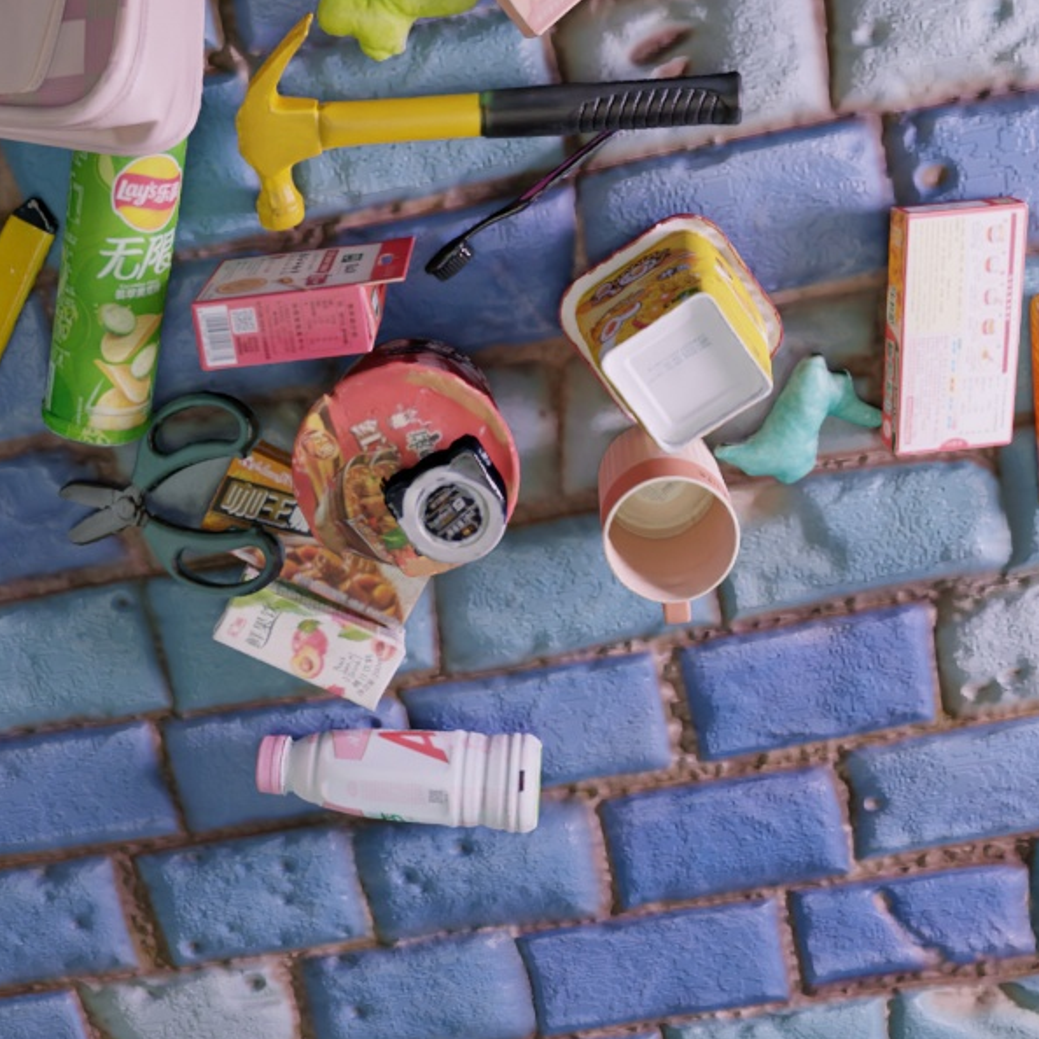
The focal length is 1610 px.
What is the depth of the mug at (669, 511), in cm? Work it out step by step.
Endpoints: (669, 451), (669, 623)
True size: about 10.9 cm
Apparent size = 623 - 451 = 172 px
Depth = focal length * true size / apparent size = 1610 * 10.9 / 172 = 102.0 cm
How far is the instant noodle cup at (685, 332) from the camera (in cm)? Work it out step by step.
Endpoints: (618, 250), (735, 417)
True size: about 12.3 cm
Apparent size = sqrt((735 - 618)^2 + (417 - 250)^2) = 204 px
Depth = focal length * true size / apparent size = 1610 * 12.3 / 204 = 97.1 cm
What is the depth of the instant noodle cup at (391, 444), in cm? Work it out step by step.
Endpoints: (408, 340), (410, 576)
True size: about 14.9 cm
Apparent size = sqrt((410 - 408)^2 + (576 - 340)^2) = 236 px
Depth = focal length * true size / apparent size = 1610 * 14.9 / 236 = 101.6 cm
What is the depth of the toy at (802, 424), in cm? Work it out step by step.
Endpoints: (847, 372), (748, 476)
True size: about 9.2 cm
Apparent size = sqrt((847 - 748)^2 + (476 - 372)^2) = 144 px
Depth = focal length * true size / apparent size = 1610 * 9.2 / 144 = 102.9 cm
